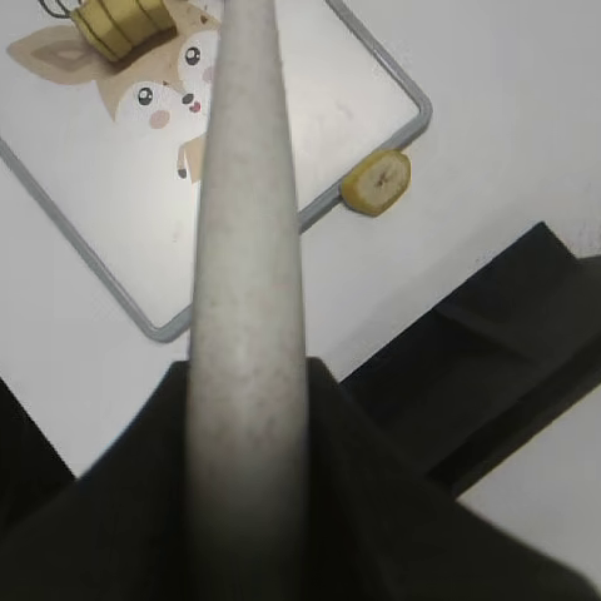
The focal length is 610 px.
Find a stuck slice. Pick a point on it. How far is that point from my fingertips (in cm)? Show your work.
Where the fingertips would meet: at (248, 406), depth ≈ 12.1 cm
Stuck slice: at (374, 184), depth ≈ 36.4 cm
Ahead = object depth - fingertip depth = 36.4 - 12.1 = 24.3 cm
Right of the fingertips ≈ 7.3 cm
Down from the fingertips ≈ -8.0 cm
Total distance = √(ahead² + right² + down²) = √(24.3² + 7.3² + (-8.0)²) = 26.6 cm
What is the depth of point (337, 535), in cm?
7.1
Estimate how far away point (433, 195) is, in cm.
37.3
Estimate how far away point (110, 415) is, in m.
0.387
